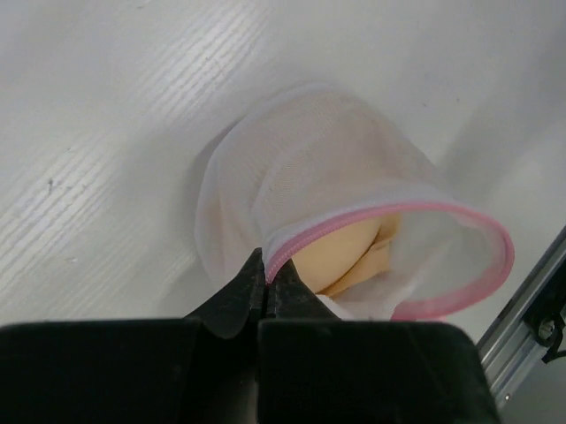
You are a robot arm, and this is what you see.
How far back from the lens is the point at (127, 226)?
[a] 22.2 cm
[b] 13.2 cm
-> [a]
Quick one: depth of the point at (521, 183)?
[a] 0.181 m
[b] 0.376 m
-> [b]
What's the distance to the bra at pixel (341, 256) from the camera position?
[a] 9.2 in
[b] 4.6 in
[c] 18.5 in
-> [a]
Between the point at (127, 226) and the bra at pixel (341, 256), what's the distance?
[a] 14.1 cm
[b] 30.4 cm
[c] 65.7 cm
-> [a]
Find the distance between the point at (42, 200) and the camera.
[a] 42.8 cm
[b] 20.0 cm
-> [b]
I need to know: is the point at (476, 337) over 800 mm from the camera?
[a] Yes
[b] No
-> [b]
